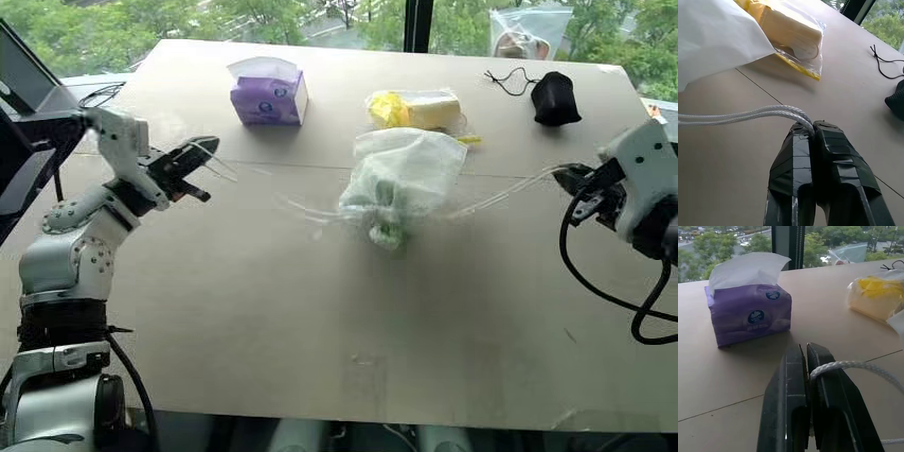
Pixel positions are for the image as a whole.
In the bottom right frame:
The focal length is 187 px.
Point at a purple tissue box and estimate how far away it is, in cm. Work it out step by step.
Location: (749, 310)
Edges: (709, 307), (782, 288)
Span in the image = sqrt((782 - 709)**2 + (307 - 288)**2) = 75 px
Physical span ~ 10.7 cm
Distance from the camera = focal length * physical span / span in the image = 187 * 10.7 / 75 = 26.7 cm
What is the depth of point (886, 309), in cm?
32.5
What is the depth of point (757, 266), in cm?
29.5
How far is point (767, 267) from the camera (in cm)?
29.6
